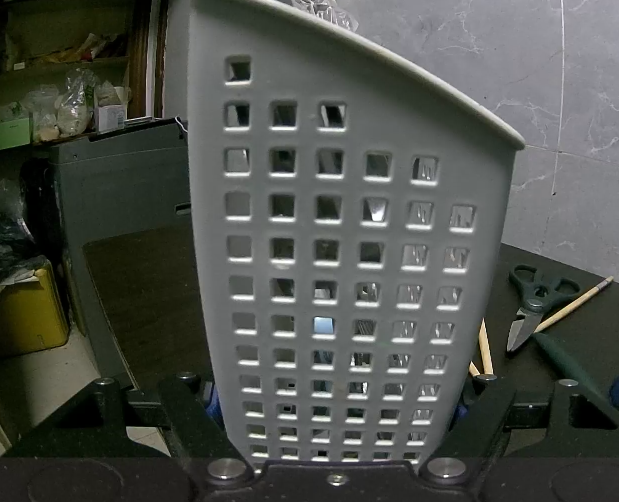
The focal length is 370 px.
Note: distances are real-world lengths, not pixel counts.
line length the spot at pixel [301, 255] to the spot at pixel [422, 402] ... 5 cm
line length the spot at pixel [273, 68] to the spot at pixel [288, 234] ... 4 cm
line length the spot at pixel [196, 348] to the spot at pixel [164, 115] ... 171 cm
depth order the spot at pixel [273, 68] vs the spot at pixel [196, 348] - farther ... the spot at pixel [196, 348]
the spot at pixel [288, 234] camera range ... 8 cm
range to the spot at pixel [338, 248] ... 9 cm
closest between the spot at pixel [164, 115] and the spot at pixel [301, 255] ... the spot at pixel [301, 255]
